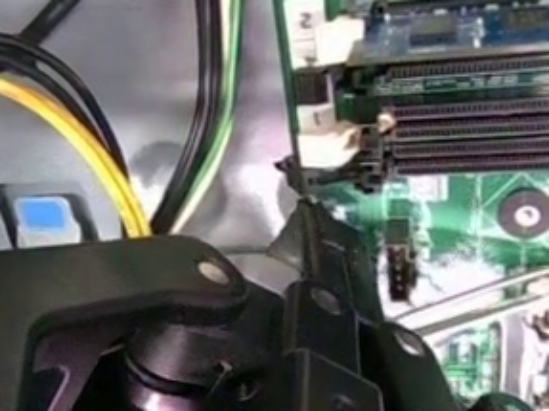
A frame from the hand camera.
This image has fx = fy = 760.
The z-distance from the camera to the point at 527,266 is 170 mm.
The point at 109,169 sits 141 mm from the camera.
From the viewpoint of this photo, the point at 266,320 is 120 mm away.
